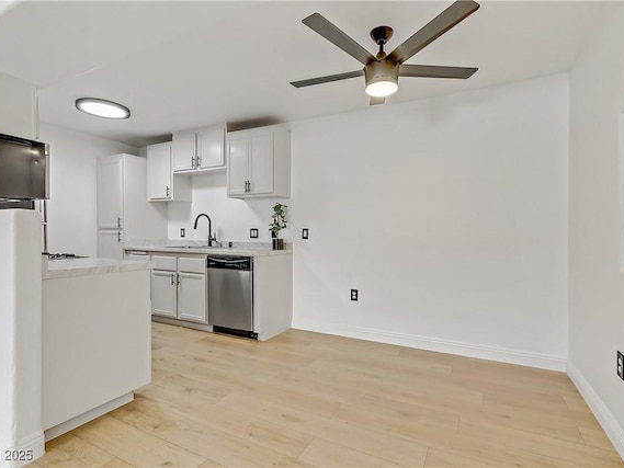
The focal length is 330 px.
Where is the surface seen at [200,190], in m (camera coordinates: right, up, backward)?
(-1.51, 0.60, -4.57)

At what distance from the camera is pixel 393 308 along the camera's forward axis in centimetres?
327

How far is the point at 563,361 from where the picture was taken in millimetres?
2580

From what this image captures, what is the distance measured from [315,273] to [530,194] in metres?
2.17

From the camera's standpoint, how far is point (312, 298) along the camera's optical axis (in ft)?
12.2

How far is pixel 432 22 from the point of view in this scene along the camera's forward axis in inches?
60.5

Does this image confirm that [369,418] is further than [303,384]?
No

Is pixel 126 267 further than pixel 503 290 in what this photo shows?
No

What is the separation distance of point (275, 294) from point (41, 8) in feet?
9.02

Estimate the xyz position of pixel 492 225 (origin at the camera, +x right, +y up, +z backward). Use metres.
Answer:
(1.57, 0.08, -2.84)

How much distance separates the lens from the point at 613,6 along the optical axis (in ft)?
5.62

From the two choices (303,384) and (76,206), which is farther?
(76,206)

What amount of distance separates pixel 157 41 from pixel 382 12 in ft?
4.42

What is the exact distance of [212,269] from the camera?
3589mm

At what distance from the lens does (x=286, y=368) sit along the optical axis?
2675mm

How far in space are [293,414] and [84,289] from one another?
138 centimetres

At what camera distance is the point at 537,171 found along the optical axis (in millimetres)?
2670

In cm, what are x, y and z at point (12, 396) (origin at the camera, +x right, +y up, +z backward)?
(-135, -73, -155)

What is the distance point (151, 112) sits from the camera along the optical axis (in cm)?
361

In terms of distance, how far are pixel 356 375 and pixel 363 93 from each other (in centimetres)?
243

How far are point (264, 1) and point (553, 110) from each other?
7.72 feet

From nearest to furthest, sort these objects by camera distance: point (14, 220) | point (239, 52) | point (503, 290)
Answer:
point (14, 220)
point (239, 52)
point (503, 290)

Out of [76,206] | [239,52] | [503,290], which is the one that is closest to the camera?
[239,52]
